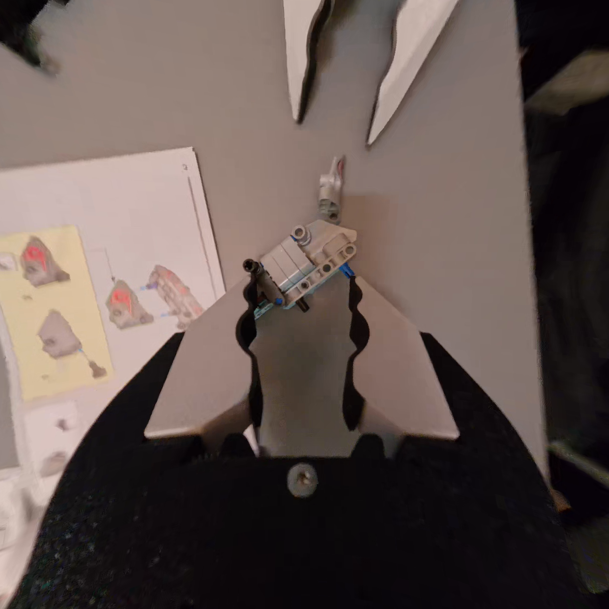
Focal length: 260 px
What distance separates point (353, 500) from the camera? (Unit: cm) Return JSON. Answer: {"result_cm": 4.7}
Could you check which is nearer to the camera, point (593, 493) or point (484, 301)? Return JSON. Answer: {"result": "point (484, 301)"}
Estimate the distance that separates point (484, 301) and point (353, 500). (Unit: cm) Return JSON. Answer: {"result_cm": 19.3}
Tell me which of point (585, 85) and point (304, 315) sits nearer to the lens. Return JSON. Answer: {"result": "point (304, 315)"}
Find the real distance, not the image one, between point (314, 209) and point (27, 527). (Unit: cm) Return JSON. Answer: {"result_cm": 24.3}
